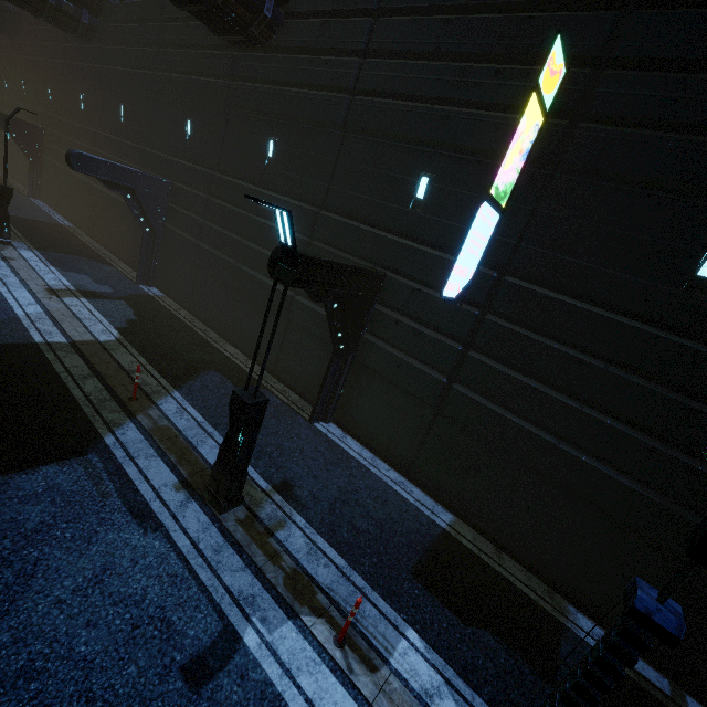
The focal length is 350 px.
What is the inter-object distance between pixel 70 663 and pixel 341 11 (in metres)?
15.0

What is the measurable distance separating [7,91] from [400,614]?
154ft

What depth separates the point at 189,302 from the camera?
52.3 ft

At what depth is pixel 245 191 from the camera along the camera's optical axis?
12.9 m

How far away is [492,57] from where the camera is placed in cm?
791

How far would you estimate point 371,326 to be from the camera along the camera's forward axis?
10141 mm

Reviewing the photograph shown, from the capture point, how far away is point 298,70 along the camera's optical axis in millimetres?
11070

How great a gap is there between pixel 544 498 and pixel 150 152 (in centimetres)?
2065

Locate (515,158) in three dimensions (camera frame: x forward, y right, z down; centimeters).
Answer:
(691, 317, -381)

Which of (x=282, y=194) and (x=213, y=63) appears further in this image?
(x=213, y=63)

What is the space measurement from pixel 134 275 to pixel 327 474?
15379 millimetres

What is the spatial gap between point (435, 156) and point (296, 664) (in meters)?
10.6

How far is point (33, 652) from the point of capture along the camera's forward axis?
4.18m

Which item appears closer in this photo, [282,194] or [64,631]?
[64,631]

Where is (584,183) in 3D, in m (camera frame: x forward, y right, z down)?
(7.20, 4.71, -3.45)

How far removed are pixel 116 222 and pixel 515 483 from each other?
22869mm

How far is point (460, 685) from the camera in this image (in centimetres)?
544

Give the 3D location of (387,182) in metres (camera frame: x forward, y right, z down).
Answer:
(9.79, 0.93, -4.73)

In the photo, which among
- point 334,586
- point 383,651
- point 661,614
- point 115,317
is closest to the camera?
point 661,614

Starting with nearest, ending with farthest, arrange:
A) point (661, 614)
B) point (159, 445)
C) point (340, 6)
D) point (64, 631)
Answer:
1. point (661, 614)
2. point (64, 631)
3. point (159, 445)
4. point (340, 6)

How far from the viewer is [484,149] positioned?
8.09 metres

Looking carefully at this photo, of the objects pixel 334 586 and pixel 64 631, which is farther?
pixel 334 586

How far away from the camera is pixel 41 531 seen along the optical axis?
5.41 meters
